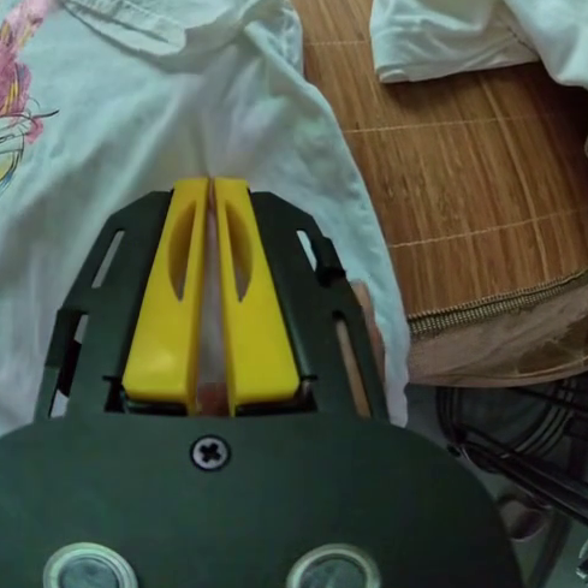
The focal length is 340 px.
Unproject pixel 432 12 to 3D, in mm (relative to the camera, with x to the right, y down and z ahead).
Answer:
(110, -182, 174)

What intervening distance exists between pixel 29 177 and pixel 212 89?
0.430 feet

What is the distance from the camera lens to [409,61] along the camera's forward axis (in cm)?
17.0

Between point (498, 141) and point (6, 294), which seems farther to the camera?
point (498, 141)

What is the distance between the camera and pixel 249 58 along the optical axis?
0.552 feet

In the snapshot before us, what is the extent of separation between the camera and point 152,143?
0.163 metres

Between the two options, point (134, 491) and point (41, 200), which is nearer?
point (134, 491)

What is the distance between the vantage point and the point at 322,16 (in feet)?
0.616

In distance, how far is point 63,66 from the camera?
0.164 metres

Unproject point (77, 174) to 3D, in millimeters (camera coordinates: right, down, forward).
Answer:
(-125, -65, 159)

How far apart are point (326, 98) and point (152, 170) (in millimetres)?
115

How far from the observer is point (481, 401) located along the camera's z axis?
0.723m

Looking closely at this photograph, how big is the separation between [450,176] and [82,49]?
0.269 meters

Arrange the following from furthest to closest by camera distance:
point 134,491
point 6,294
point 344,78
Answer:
1. point 344,78
2. point 6,294
3. point 134,491

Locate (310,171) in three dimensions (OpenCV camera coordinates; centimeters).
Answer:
(1.0, -6.2, 16.6)

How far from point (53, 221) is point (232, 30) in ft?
0.547

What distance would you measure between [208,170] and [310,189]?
0.055m

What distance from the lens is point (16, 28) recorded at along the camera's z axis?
16.1cm

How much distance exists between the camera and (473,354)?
0.665ft

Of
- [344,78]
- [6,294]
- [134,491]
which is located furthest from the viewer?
[344,78]

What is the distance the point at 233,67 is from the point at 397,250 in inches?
5.63

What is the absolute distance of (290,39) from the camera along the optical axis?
0.555ft

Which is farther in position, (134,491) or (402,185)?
(402,185)
